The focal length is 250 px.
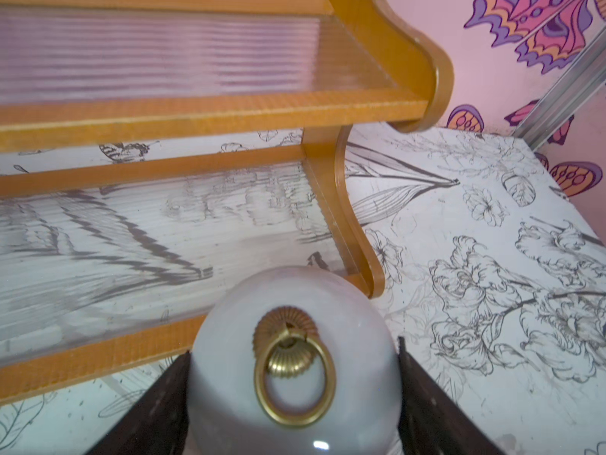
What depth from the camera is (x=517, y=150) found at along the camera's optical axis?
42.4 centimetres

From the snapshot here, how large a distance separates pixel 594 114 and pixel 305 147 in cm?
44.1

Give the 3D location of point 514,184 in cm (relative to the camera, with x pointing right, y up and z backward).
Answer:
(29.8, 5.7, -37.3)

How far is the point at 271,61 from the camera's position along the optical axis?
5.94 inches

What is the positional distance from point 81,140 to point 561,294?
41.0cm

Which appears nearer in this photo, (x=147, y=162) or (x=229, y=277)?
(x=229, y=277)

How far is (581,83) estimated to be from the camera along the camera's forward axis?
396mm

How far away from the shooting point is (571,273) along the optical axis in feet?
0.97

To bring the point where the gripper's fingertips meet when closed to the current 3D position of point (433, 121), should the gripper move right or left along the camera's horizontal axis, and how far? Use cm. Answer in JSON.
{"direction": "right", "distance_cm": 7.4}

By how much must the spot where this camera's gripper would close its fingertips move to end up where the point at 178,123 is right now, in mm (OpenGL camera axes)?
(-47, 88, -4)

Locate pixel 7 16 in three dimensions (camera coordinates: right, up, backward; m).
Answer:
(-0.171, 0.113, -0.137)

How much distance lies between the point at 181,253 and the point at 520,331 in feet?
1.06

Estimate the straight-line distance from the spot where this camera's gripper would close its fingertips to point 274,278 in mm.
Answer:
32

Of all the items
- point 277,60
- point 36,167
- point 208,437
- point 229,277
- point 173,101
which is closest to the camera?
point 208,437

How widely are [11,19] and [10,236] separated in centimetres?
17.4

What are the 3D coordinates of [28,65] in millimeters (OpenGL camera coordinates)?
(-132, 73, -115)

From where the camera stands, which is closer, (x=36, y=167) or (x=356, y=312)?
(x=356, y=312)

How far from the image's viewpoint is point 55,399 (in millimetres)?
167

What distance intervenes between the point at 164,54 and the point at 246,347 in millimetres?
152

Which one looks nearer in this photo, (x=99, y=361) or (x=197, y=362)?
(x=197, y=362)

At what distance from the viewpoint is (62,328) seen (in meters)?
0.19

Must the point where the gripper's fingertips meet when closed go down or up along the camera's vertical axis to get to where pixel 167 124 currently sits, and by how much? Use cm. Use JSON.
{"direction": "up", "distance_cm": 8.8}

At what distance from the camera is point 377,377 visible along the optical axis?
82 mm

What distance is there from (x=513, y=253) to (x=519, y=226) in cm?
4.8

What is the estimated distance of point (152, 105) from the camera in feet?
0.33

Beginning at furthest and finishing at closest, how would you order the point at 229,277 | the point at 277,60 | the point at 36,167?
the point at 36,167
the point at 229,277
the point at 277,60

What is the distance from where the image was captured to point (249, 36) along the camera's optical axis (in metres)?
0.17
